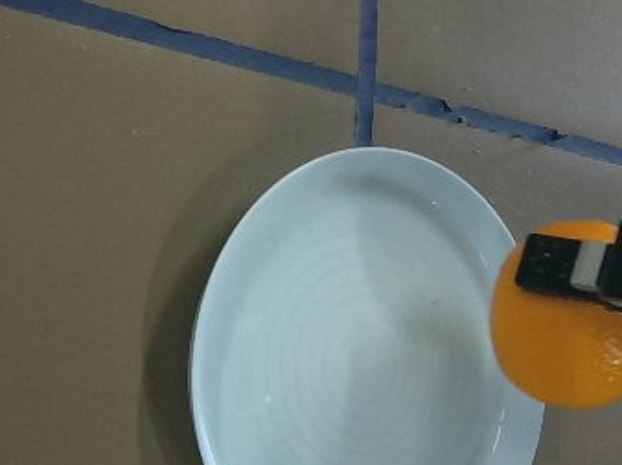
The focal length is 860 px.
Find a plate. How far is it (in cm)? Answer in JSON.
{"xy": [368, 442], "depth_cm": 37.6}
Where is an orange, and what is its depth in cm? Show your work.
Position in the image: (573, 351)
Edge pixels: (529, 394), (586, 304)
Apparent span = √((586 - 529)² + (394 - 304)²) = 107 px
Real span ≈ 4.3 cm
Distance = focal length · real span / apparent span = 860 · 4.3 / 107 = 34.6 cm
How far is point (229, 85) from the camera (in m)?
0.36
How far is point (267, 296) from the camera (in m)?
0.35
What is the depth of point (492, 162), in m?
0.44
